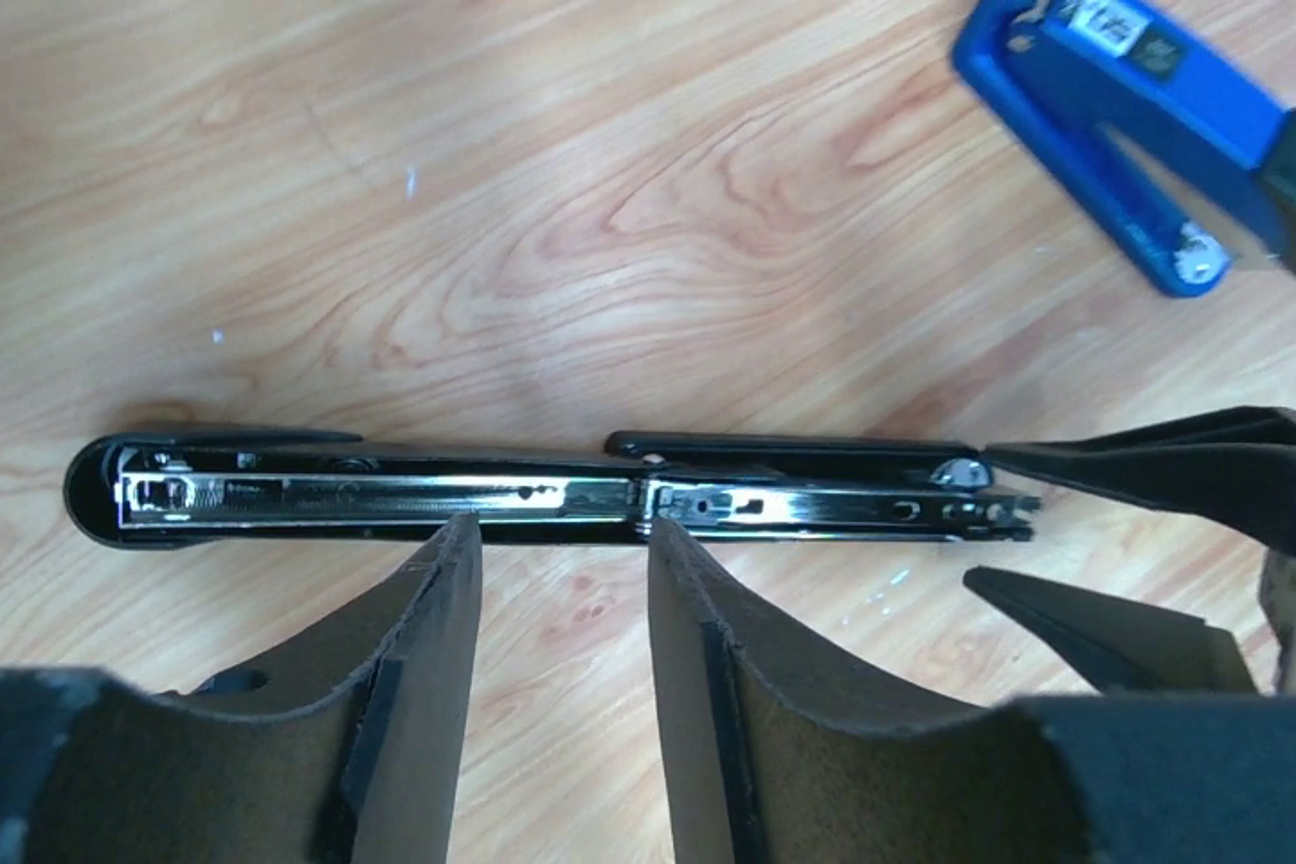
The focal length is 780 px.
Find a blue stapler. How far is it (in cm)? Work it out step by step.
Pixel: (1163, 139)
Opposite edges: (1096, 219), (1210, 50)
Size in the image = √((1210 - 1096)² + (219 - 50)²) = 204 px
True size ≈ 6.2 cm
Depth = focal length × true size / size in the image = 780 × 6.2 / 204 = 23.7 cm
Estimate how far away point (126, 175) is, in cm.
18.6
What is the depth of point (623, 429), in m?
0.241
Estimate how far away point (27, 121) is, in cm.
17.8
